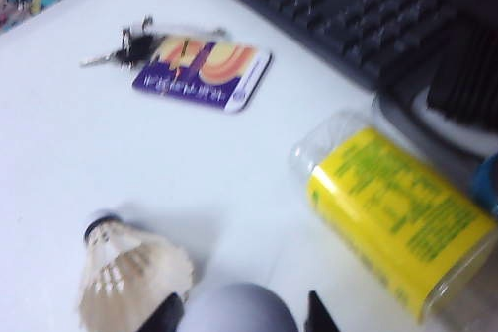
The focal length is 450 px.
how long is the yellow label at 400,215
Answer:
8.1cm
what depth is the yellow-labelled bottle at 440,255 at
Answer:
19.9cm
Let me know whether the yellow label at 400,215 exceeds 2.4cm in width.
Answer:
yes
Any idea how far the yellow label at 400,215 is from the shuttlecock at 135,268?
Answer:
15.6cm
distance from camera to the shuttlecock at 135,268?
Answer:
26.4cm
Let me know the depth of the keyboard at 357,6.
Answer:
35.9cm
